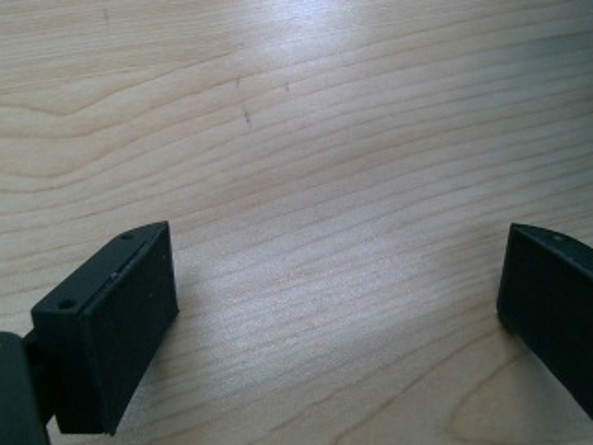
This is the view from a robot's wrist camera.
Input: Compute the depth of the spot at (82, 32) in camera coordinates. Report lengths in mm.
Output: 151mm
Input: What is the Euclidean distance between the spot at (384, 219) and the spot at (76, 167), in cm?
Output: 9.3cm
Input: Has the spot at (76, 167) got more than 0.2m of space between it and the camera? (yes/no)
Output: no
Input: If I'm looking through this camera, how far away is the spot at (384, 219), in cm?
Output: 11.2cm
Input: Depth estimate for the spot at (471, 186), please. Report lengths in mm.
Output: 117mm
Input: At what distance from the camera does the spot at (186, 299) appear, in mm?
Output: 103mm
